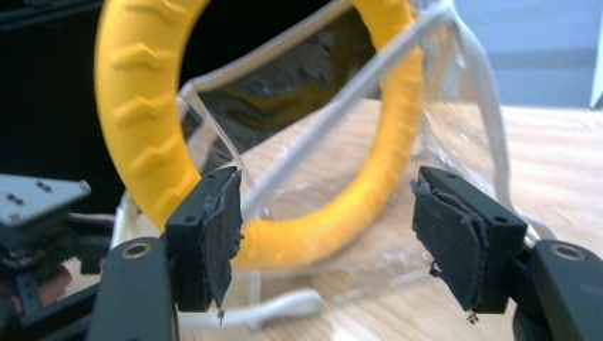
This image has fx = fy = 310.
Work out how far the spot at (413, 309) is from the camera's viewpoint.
225 mm

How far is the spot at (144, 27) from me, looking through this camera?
156 mm

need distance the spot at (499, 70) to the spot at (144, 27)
1685 mm

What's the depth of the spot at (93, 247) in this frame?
288 mm

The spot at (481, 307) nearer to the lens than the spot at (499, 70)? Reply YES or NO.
YES

